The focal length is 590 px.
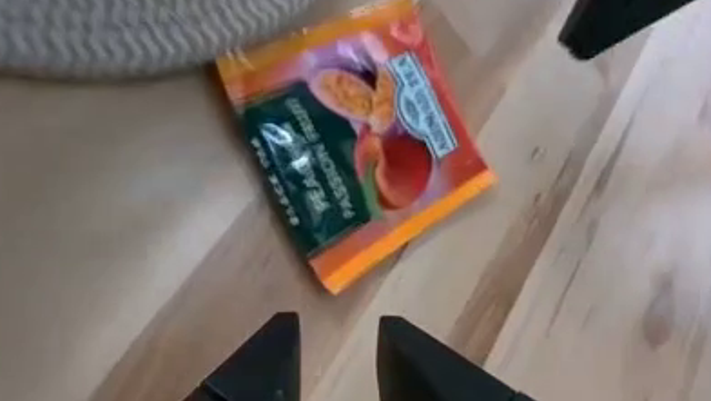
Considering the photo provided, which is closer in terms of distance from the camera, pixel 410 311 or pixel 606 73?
pixel 410 311

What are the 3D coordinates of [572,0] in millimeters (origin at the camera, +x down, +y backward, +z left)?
(-78, -246, -84)

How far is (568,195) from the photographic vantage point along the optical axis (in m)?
0.22

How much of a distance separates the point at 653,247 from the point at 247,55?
182 mm

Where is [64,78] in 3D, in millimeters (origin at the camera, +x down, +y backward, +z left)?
(-27, -127, 65)

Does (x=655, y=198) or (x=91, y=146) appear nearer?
(x=91, y=146)

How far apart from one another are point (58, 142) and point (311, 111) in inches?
2.51

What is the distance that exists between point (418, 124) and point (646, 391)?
0.450ft

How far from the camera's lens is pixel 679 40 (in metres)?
0.29

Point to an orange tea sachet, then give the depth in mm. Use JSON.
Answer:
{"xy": [350, 140], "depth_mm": 163}

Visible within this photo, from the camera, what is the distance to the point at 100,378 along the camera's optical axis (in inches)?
4.67

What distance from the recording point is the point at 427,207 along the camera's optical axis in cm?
17.6

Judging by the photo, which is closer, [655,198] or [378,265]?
[378,265]

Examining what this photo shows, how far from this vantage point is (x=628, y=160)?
24.6 cm

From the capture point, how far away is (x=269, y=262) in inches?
5.79

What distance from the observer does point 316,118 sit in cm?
15.8

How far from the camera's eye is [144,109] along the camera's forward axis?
137mm

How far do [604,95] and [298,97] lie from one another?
145 millimetres
